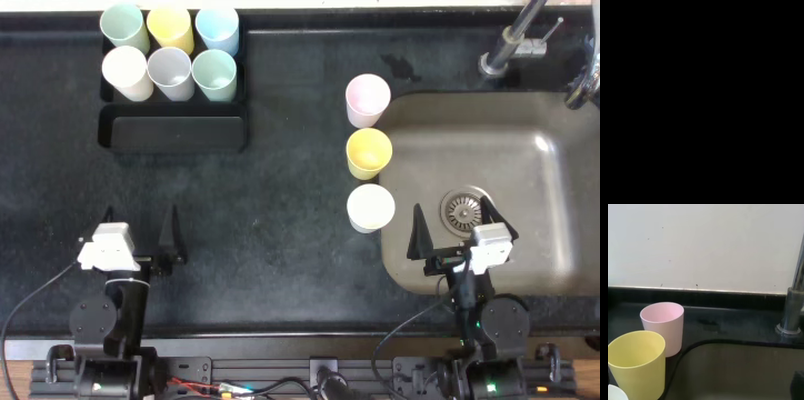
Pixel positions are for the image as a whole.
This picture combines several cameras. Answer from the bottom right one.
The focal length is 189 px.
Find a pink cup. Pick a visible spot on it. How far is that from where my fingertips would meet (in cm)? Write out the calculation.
Where the fingertips would meet: at (699, 376), depth ≈ 9.7 cm
Pink cup: at (664, 327), depth ≈ 30.8 cm
Ahead = object depth − fingertip depth = 30.8 − 9.7 = 21.1 cm
Right of the fingertips ≈ -5.8 cm
Down from the fingertips ≈ -0.5 cm
Total distance = √(ahead² + right² + down²) = √(21.1² + (-5.8)² + (-0.5)²) = 21.9 cm
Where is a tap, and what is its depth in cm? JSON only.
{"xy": [803, 268], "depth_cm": 36.4}
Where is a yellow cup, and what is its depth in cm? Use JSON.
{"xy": [635, 367], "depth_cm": 21.5}
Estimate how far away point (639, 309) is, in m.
0.534
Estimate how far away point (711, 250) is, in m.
0.471
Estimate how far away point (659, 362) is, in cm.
23.6
